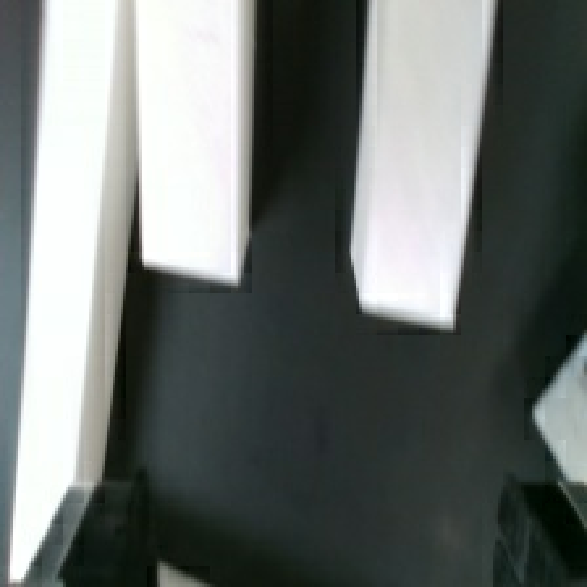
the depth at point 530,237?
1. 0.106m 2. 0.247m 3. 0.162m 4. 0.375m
3
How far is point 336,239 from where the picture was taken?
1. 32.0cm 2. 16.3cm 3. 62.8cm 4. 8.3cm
2
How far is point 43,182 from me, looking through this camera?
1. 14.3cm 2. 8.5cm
1
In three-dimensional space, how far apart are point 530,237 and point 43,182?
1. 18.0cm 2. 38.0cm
1
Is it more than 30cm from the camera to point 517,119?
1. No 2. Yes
1
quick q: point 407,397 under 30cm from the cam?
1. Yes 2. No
1
